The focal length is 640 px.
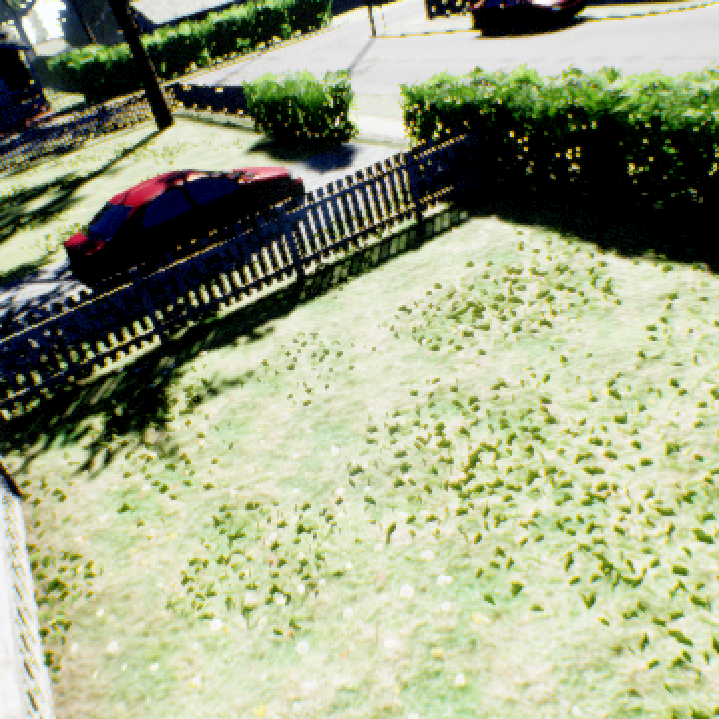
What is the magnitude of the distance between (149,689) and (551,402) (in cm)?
445

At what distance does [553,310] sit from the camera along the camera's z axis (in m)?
8.00

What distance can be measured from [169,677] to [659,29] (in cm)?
2202

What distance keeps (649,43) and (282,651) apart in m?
19.7

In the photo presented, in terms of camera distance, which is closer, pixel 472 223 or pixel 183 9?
pixel 472 223

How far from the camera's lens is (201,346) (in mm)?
9512

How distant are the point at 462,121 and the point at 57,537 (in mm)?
9642

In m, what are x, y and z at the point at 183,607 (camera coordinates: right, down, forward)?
(-1.52, 2.10, 5.62)

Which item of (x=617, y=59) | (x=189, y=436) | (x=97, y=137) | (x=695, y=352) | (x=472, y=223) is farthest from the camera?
(x=97, y=137)

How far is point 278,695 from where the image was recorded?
4824 mm

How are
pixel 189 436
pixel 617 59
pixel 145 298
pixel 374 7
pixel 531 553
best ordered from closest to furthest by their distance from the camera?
pixel 531 553 → pixel 189 436 → pixel 145 298 → pixel 617 59 → pixel 374 7

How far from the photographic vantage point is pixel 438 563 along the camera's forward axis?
5451mm

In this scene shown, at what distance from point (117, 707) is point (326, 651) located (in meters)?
1.65

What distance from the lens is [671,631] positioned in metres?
4.56

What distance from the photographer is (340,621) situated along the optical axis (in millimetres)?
5210

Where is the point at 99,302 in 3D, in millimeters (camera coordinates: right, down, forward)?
(-3792, -861, 9101)

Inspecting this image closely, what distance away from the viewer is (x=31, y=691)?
489cm

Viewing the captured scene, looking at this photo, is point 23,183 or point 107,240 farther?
point 23,183

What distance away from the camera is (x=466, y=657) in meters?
4.75

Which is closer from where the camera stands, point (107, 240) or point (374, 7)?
point (107, 240)

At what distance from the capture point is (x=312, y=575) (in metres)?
5.63

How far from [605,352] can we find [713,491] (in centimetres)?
212

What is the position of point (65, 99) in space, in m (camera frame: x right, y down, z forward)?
(-25.74, -22.83, 53.15)
